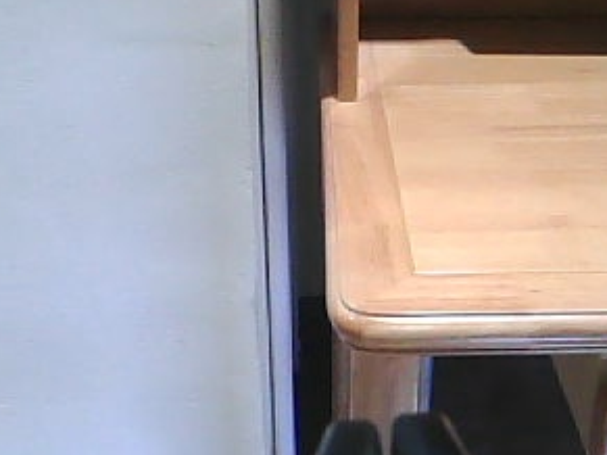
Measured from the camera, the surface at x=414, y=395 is 0.557 m away.
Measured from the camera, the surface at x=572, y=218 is 0.605 m away.
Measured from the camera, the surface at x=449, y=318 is 0.519 m away.
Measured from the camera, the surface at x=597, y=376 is 0.563 m away.
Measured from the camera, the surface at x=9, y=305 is 0.847 m away.
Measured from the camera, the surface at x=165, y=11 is 0.735 m away.
